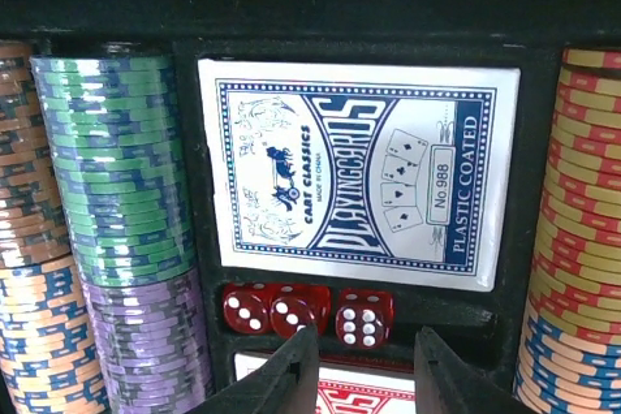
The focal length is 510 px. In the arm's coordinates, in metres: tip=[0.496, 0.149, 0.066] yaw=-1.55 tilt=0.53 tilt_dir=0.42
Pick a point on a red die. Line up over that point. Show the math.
Red die: at (365, 310)
Going straight down, the gripper lands at: (380, 306)
Error right in the picture ≈ -0.005 m
Error up in the picture ≈ -0.002 m
Picture right, in the arm's axes = (cos(yaw), sin(yaw)) = (cos(-1.55), sin(-1.55)) = (0.021, -1.000)
Picture up, in the arm's axes = (-sin(yaw), cos(yaw)) = (1.000, 0.021)
Move = error right × picture right + error up × picture up = -0.005 × (0.021, -1.000) + (-0.002) × (1.000, 0.021) = (-0.002, 0.005) m
Target = tip + move = (0.496, 0.149) + (-0.002, 0.005) = (0.494, 0.154) m
Length of the move = √((-0.002)² + 0.005²) = 0.005 m
Lined up already (within 0.02 m)? 0.005 < 0.02, so yes
